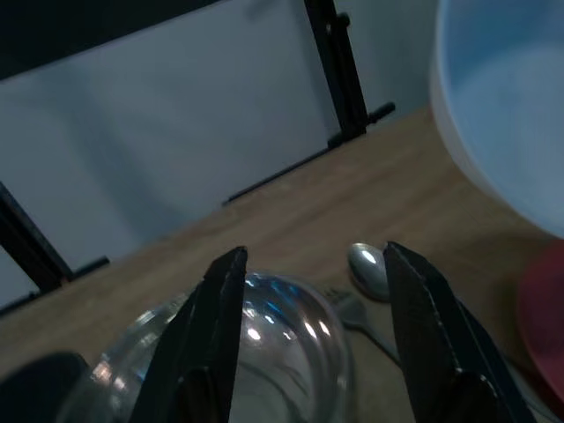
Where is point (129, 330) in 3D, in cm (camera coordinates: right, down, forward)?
(-11.6, 9.0, 26.9)

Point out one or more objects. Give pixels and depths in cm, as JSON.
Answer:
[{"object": "spoon", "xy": [367, 270], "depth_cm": 30.9}]

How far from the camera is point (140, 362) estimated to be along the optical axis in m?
0.249

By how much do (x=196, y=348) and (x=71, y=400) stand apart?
21.9 centimetres

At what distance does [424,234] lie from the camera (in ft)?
1.216

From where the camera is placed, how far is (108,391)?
0.234 metres

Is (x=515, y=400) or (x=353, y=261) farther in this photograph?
(x=353, y=261)

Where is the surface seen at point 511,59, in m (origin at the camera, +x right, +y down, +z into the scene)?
(0.118, -0.079, 0.187)

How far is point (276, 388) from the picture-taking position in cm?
22.4

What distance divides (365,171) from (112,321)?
403 millimetres

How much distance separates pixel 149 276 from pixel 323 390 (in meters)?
0.372

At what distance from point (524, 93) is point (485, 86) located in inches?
0.88

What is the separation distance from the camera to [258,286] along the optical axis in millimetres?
264

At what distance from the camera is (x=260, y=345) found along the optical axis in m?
0.248

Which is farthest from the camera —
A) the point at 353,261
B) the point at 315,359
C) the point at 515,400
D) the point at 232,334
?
the point at 353,261

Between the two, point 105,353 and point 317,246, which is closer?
point 105,353

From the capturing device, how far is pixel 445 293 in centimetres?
7.9

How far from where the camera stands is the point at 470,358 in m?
0.066
